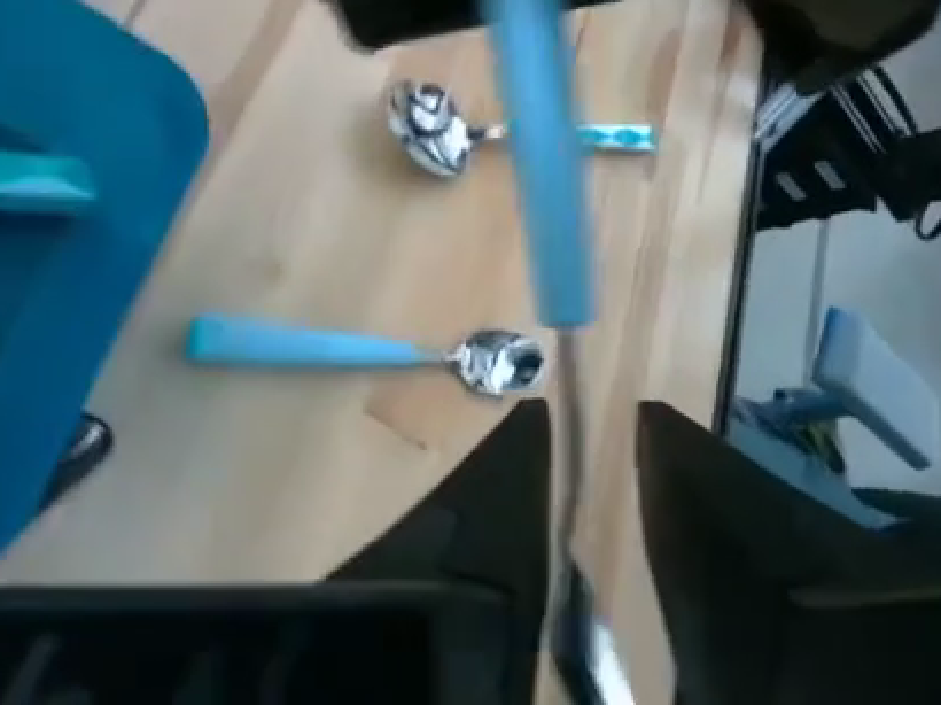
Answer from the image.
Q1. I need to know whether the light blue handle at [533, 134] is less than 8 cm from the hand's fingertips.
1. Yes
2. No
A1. 1.

